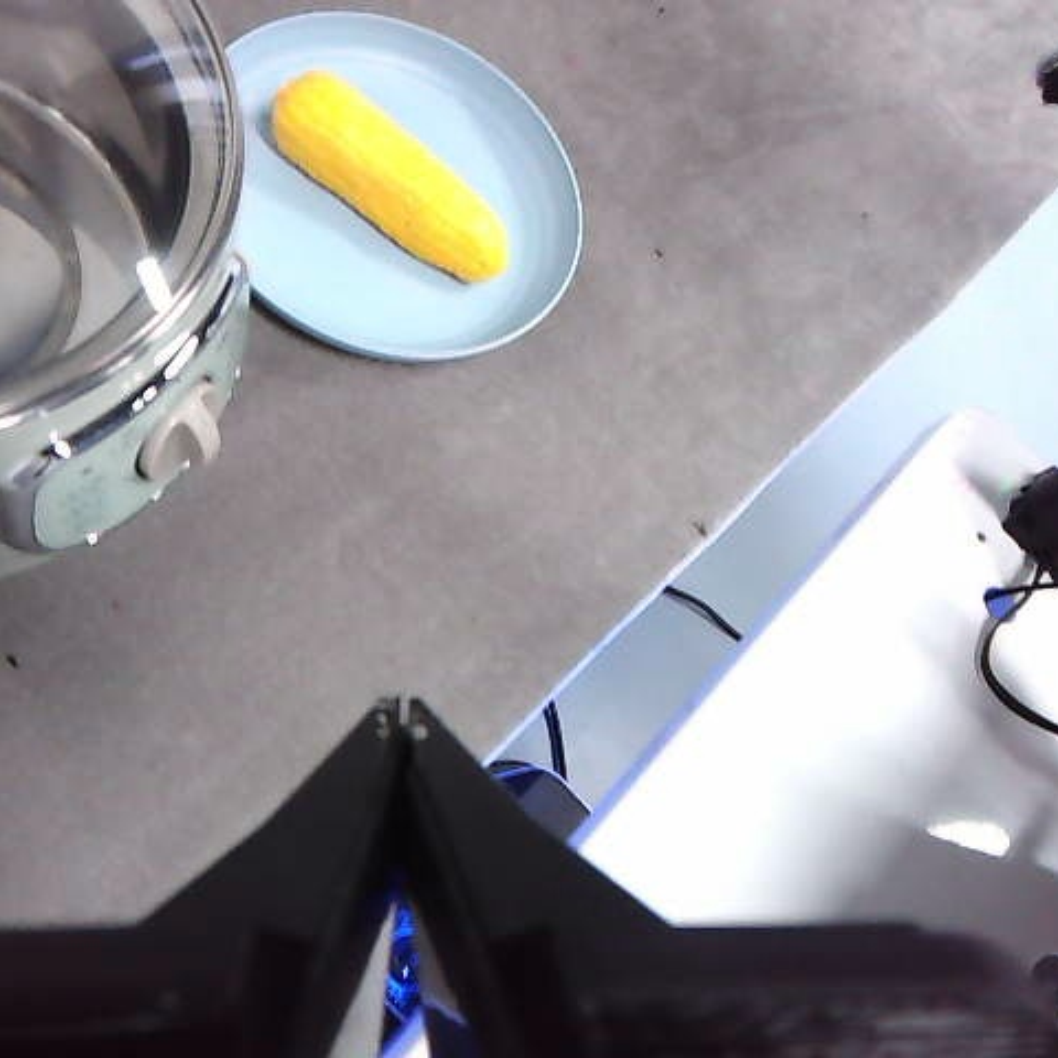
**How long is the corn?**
It measures roughly 13.5 centimeters.

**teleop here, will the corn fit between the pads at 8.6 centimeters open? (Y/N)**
Y

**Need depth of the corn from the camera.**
Roughly 47.1 centimeters from the viewpoint.

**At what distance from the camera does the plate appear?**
I'd estimate 47.8 centimeters.

